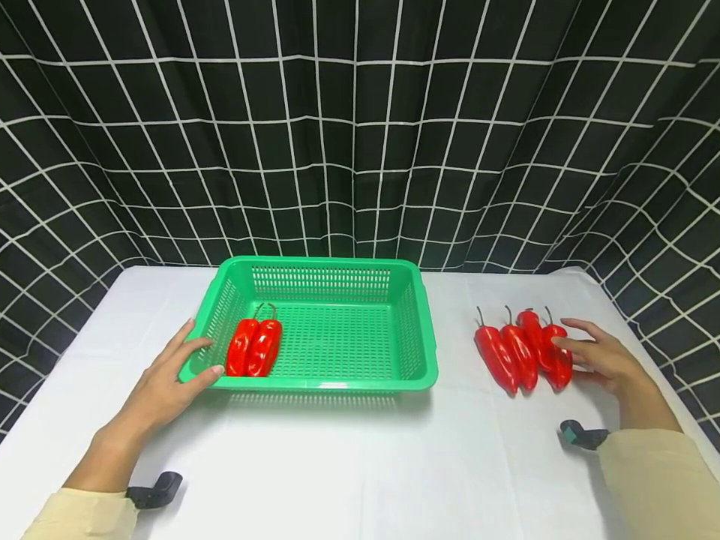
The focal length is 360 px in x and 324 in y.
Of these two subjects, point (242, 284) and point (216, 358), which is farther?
point (242, 284)

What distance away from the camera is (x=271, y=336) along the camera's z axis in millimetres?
586

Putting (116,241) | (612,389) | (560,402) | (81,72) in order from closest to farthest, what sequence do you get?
(81,72)
(612,389)
(560,402)
(116,241)

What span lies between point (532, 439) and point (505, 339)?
0.166 meters

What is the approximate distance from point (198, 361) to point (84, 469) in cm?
16.6

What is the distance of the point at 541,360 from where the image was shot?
578 millimetres

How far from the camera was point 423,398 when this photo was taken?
553 mm

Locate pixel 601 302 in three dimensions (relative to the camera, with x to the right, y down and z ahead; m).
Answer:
(0.474, 0.071, 0.709)

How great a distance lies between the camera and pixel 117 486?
37.4cm

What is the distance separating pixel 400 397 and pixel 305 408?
5.76 inches

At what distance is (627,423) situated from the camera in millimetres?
451

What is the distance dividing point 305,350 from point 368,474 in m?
0.223

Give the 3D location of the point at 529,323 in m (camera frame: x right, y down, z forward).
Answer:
(0.296, 0.104, 0.630)

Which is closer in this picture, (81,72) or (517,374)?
(81,72)

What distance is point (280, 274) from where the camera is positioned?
2.118 feet

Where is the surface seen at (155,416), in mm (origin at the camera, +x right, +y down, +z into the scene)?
(-238, 188, 411)

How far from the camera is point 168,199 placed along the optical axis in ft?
2.024

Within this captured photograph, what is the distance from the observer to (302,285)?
0.662 meters

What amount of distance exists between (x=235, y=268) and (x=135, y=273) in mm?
285

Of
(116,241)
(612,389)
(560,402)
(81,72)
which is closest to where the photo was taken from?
(81,72)

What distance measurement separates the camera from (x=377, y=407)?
54.4 cm

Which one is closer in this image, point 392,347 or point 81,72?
point 81,72

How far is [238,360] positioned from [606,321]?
66.6cm
